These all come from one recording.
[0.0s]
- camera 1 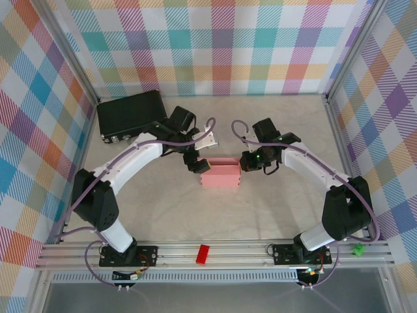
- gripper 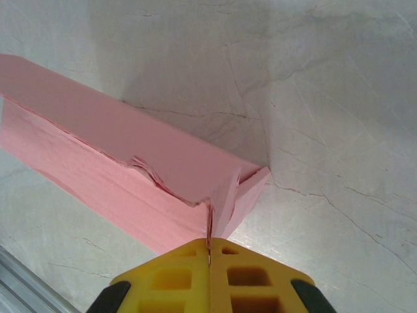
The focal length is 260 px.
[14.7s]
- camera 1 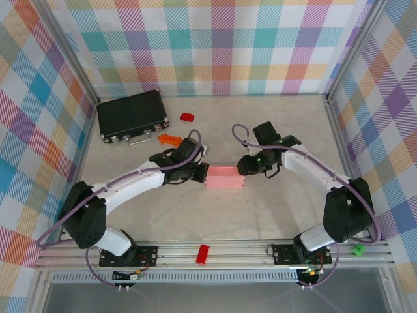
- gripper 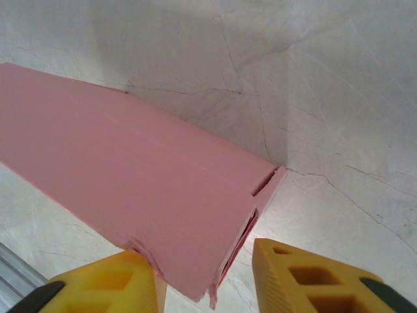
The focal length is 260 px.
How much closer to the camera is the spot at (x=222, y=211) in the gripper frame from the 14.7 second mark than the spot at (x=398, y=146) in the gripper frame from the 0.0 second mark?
78 millimeters.
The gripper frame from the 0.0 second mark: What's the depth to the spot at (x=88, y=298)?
293 millimeters.
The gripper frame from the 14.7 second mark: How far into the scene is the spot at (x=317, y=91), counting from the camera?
169 millimeters.
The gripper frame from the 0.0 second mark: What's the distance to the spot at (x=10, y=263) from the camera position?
346 millimeters.
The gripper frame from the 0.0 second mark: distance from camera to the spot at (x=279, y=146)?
193 millimeters.
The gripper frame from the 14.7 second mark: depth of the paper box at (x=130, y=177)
95 millimeters.
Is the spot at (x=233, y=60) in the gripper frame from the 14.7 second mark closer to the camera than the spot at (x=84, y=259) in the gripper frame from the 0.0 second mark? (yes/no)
Yes.
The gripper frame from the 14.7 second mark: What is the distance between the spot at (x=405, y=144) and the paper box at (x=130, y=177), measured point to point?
163 millimeters.
